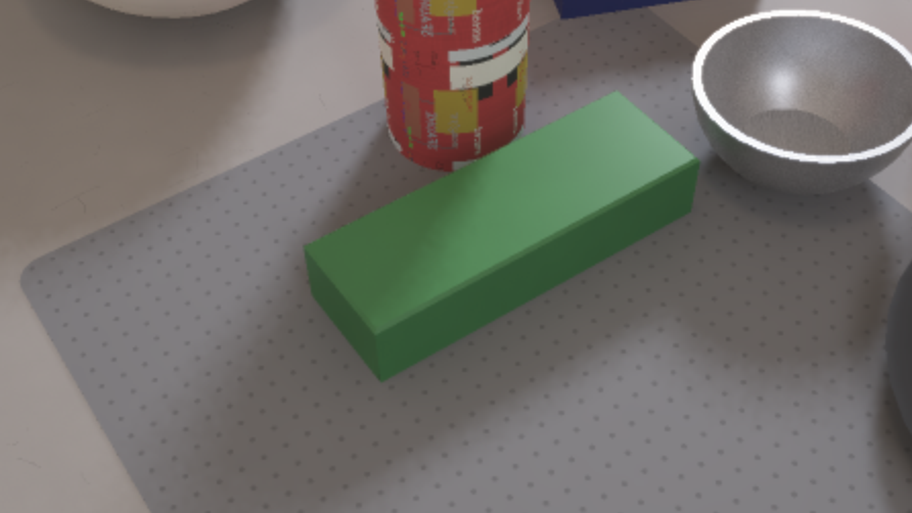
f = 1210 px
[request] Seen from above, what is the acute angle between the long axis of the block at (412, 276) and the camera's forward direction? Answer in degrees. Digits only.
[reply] 57
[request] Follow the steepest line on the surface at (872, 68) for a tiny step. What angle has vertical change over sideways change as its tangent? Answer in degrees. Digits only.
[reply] 71
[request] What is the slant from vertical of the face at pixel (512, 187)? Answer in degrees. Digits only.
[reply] 90
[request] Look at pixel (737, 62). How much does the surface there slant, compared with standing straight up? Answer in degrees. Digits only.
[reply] 22
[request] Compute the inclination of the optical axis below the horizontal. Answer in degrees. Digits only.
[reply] 48
